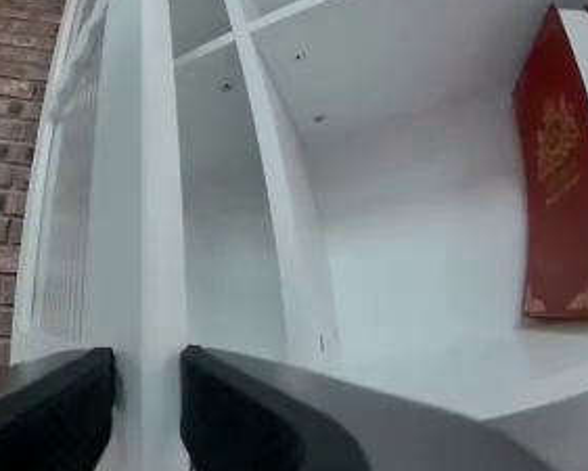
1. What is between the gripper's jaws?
A white vertical edge of the furniture
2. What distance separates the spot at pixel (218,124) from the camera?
388 mm
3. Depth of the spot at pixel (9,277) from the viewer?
412 mm
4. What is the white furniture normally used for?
Storing or displaying things
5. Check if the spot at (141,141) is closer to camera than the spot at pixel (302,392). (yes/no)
No
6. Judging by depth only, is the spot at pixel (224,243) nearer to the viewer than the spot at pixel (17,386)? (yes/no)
No
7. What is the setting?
A white shelving unit with open compartments, next to a brick wall.
